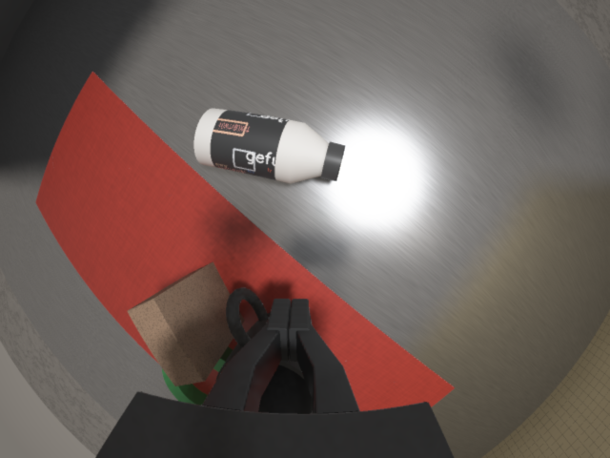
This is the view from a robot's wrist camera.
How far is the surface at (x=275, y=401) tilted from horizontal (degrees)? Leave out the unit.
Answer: 88
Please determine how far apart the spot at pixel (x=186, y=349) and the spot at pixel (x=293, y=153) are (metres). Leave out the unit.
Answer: 0.156
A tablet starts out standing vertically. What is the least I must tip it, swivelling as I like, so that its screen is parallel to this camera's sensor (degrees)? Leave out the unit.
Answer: 81
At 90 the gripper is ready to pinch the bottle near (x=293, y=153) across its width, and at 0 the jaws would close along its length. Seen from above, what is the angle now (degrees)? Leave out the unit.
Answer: 14
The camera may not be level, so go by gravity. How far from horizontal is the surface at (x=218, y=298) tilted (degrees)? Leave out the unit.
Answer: 90
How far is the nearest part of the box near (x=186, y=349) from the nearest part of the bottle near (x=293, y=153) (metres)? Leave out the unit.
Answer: 0.090
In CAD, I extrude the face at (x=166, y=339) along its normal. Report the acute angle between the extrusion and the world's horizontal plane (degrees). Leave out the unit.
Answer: 90
